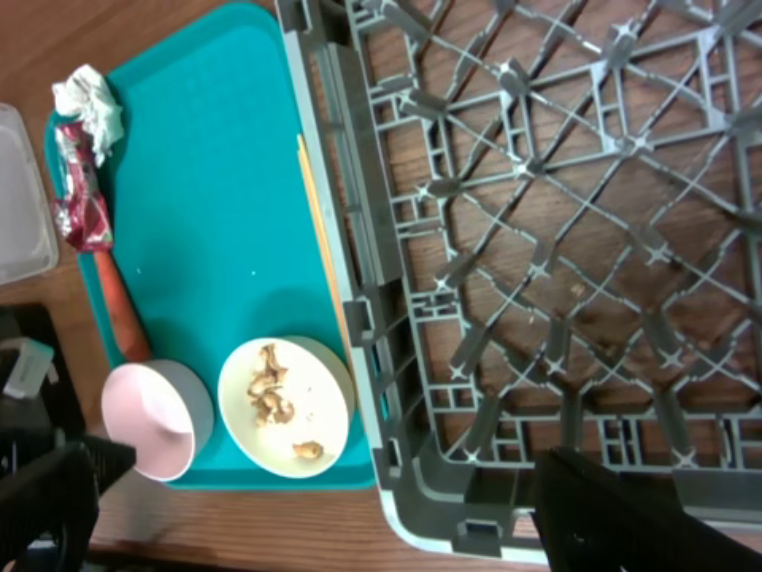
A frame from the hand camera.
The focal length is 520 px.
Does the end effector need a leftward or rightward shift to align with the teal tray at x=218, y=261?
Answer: left
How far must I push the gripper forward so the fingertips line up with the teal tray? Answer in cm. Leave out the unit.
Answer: 37.2
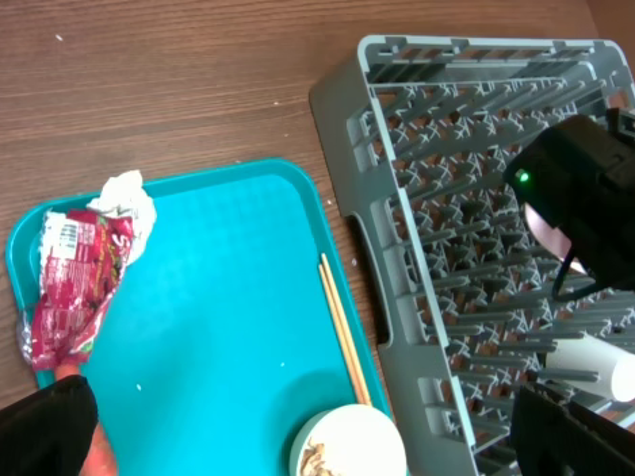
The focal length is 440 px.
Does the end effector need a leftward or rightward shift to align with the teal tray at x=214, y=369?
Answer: left
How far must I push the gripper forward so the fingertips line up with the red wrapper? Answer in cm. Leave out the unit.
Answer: 25.5
